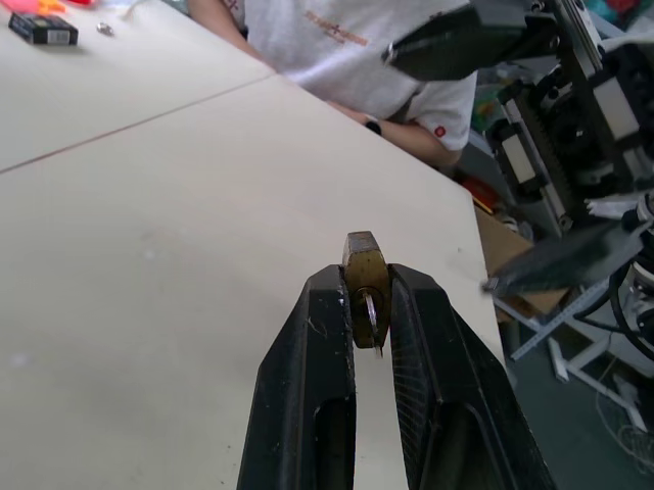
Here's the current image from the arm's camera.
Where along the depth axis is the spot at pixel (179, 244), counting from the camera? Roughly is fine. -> 27 centimeters
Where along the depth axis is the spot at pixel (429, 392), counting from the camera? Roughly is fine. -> 6 centimeters
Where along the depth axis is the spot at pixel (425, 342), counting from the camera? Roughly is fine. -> 7 centimeters
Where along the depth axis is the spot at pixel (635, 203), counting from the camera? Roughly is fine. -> 14 centimeters
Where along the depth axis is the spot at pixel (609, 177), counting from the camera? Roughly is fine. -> 15 centimeters
